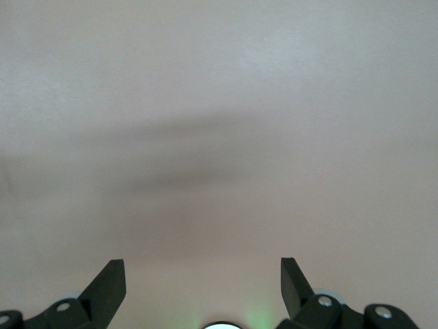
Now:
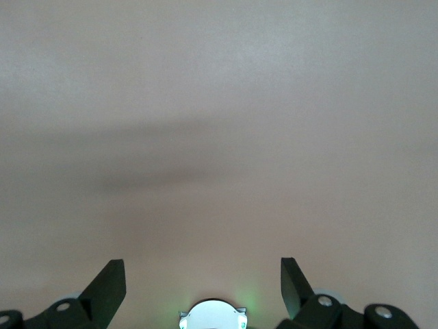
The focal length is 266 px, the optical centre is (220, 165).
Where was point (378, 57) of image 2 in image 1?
[402, 55]
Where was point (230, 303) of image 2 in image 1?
[241, 327]
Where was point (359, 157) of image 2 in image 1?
[382, 169]
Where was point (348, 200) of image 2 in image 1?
[370, 217]
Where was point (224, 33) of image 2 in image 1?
[224, 38]
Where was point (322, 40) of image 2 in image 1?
[335, 40]
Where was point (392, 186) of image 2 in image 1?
[422, 200]
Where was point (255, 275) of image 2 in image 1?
[268, 297]
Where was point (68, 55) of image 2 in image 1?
[62, 70]
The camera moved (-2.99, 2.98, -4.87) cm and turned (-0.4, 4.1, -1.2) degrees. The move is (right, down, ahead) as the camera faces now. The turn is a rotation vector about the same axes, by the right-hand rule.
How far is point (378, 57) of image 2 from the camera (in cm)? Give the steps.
In image 1: (402, 55)
Lens distortion: small
With the camera's turn undone = (402, 55) rotated by (0.4, -4.1, 1.2) degrees = (378, 61)
Disparity in y = 61 - 57 = 4 px, too small to triangulate
Depth ≈ 54.4 cm
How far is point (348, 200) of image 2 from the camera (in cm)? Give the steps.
In image 1: (370, 217)
Lens distortion: small
With the camera's turn undone = (370, 217) rotated by (0.4, -4.1, 1.2) degrees = (345, 216)
Disparity in y = 216 - 200 = 16 px
Pixels from centre = 216 - 165 = 51 px
Depth = (focal length * move down - pixels from centre * move ahead) / disparity = (266 * 2.98 - 51 * (-4.87)) / 16 = (792.68 - (-248.37)) / 16 = 1041.05 / 16 = 65.1 cm
